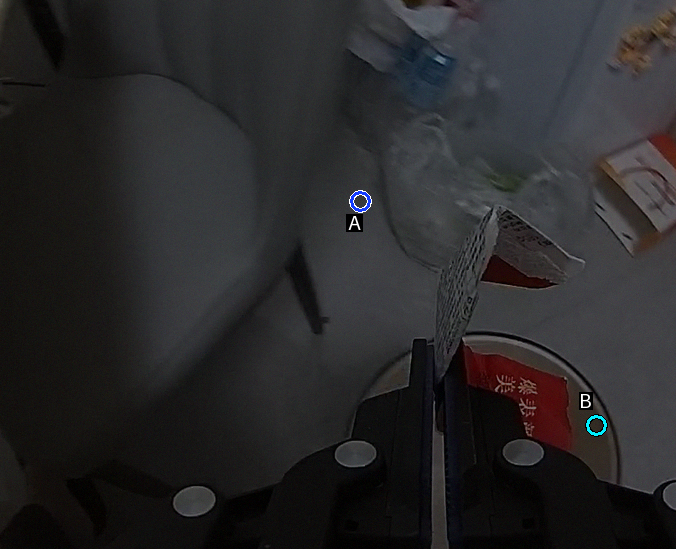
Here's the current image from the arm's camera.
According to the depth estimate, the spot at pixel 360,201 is 103.5 centimetres from the camera.
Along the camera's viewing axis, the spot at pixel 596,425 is 41.6 centimetres out.
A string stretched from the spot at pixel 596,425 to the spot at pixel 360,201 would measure 70.9 centimetres.
